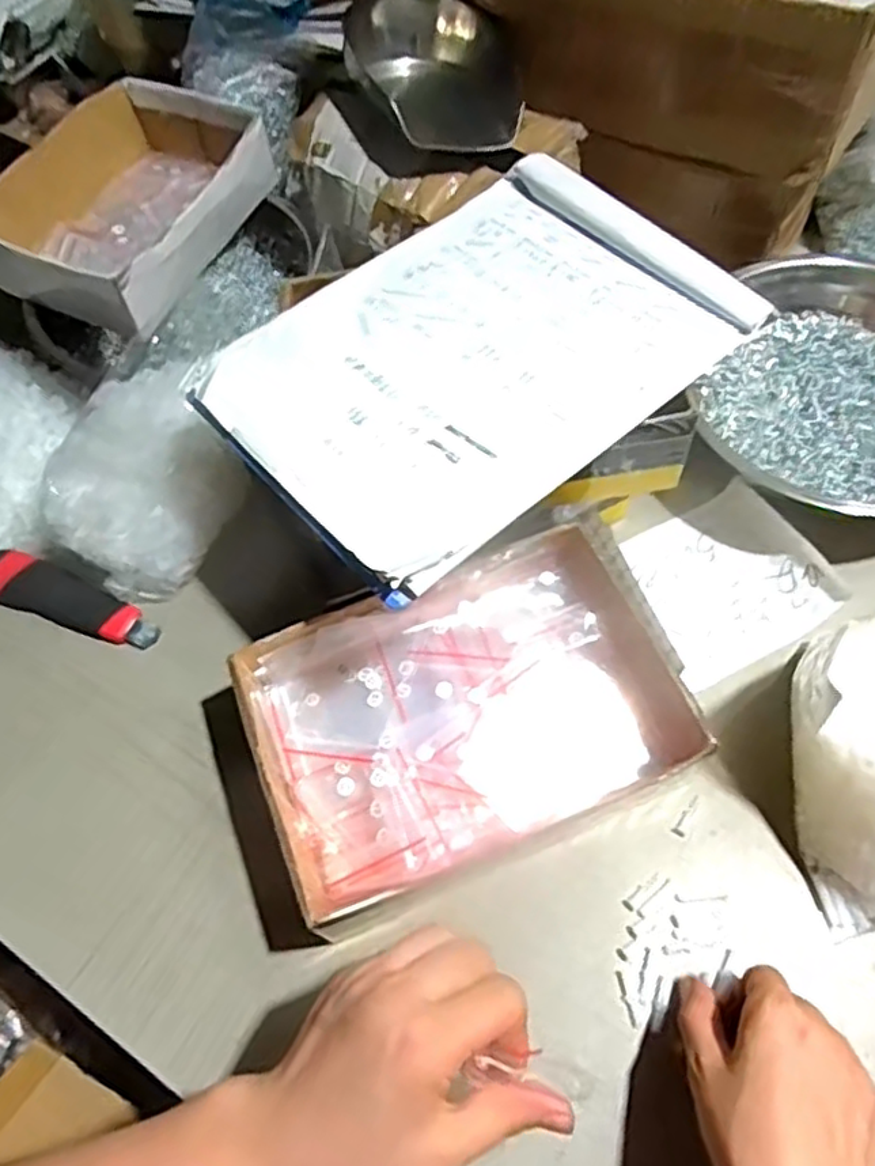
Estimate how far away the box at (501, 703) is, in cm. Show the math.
Endpoints: (269, 807), (666, 635)
Physical size ≈ 27.7 cm
Apparent size = √((666 − 269)² + (807 − 635)²) = 433 px
Focal length ≈ 790 px
Depth = focal length × physical size / apparent size = 790 × 27.7 / 433 = 50.5 cm
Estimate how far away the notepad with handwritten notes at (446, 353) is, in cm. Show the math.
Endpoints: (287, 504), (652, 223)
Physical size ≈ 28.8 cm
Apparent size = √((652 − 287)² + (504 − 223)²) = 461 px
Depth = focal length × physical size / apparent size = 790 × 28.8 / 461 = 49.4 cm
